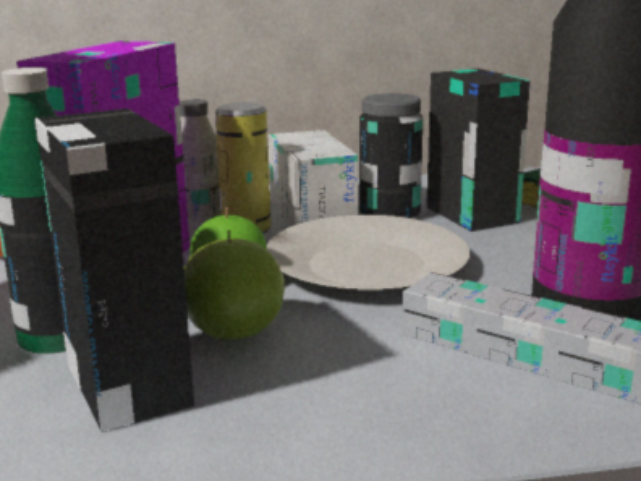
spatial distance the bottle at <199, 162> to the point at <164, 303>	356 millimetres
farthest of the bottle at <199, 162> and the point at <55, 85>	the bottle at <199, 162>
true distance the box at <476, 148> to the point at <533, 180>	129 millimetres
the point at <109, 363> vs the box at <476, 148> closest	the point at <109, 363>
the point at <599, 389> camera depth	539 millimetres
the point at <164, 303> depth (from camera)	495 millimetres
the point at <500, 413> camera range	518 millimetres
